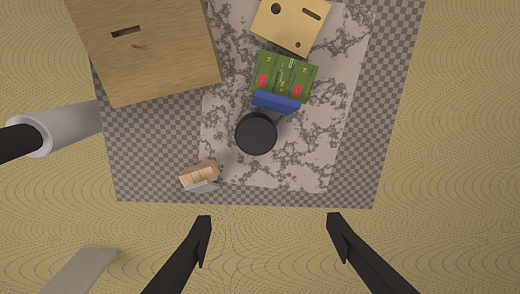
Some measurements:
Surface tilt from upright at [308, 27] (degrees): 90
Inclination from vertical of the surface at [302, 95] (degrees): 90
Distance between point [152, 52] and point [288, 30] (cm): 24
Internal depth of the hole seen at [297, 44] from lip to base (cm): 1
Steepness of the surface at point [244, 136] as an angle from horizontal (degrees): 0
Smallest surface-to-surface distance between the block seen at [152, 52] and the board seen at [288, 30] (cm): 7
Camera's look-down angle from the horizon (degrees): 70
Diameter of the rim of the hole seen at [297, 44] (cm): 1
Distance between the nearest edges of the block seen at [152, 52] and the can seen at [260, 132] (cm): 8
